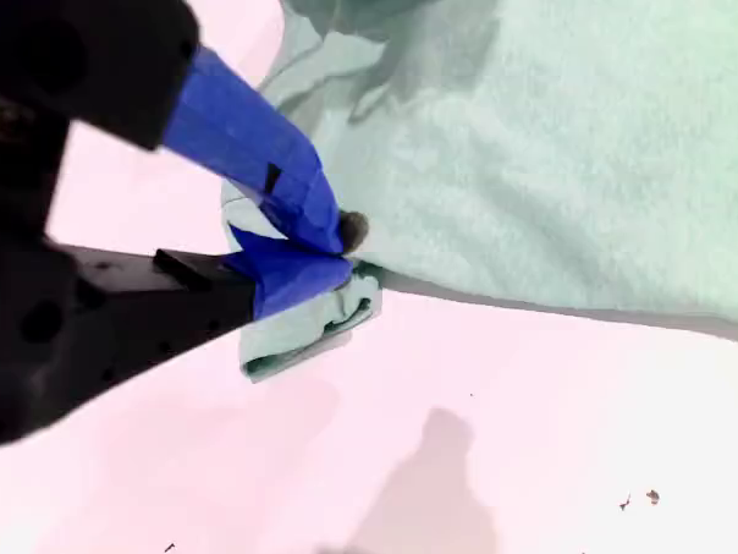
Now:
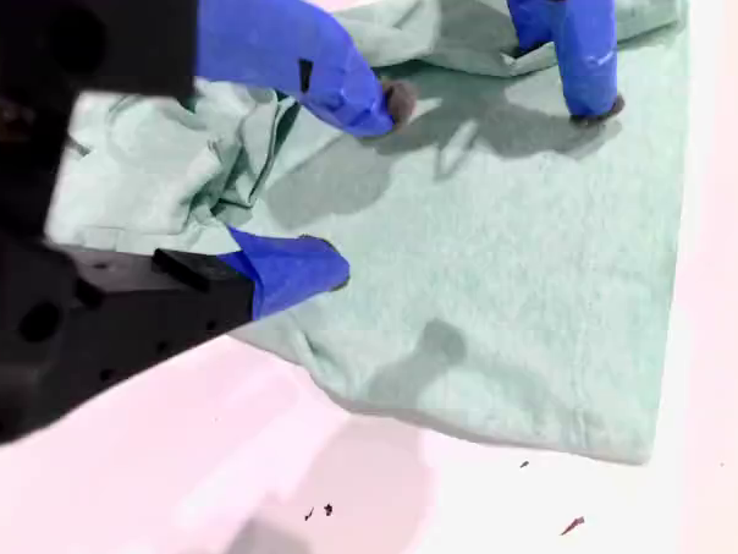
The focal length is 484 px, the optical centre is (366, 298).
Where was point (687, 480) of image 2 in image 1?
out of view
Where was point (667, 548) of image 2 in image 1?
out of view
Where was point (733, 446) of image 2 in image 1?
out of view
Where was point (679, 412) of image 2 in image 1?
out of view
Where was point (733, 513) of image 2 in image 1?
out of view
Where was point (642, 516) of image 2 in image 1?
out of view
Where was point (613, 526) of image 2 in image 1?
out of view
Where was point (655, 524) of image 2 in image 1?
out of view
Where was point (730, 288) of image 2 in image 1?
out of view
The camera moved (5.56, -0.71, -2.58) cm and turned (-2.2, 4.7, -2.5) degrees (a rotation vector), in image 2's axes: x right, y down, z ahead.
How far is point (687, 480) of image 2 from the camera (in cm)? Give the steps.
Same point in image 1: out of view, so can't triangulate
Estimated depth ≈ 10.1 cm
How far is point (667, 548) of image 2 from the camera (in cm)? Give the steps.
Same point in image 1: out of view, so can't triangulate
Estimated depth ≈ 10.0 cm
